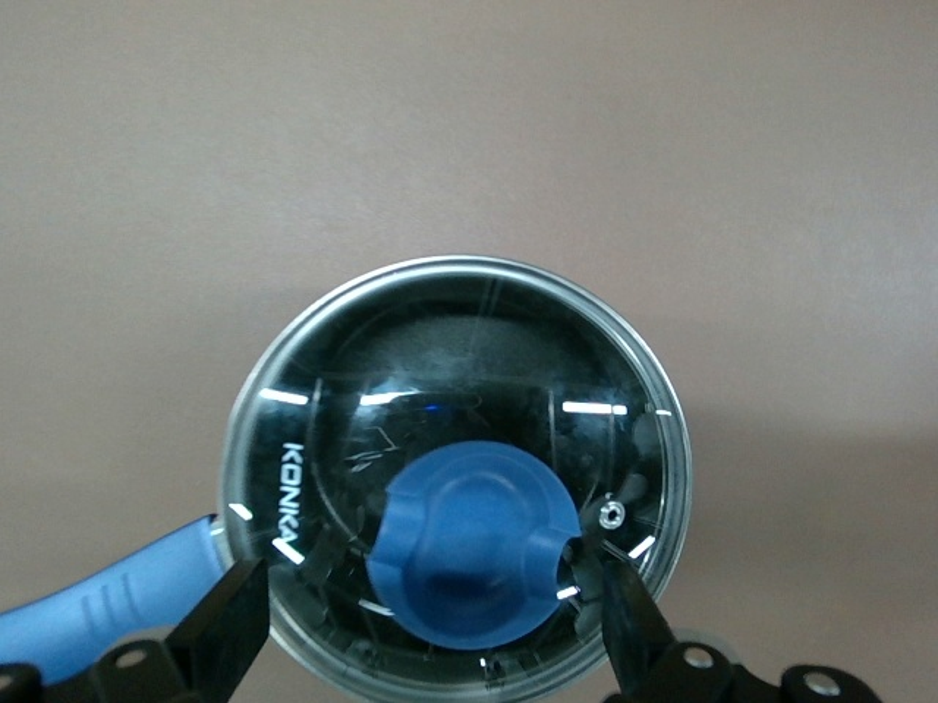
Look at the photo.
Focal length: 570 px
Question: How far left or right, up or down, and forward or back must the fingertips move to reach the blue knob in centimeters? Roughly is fine.
Answer: right: 1 centimeter, up: 1 centimeter, back: 0 centimeters

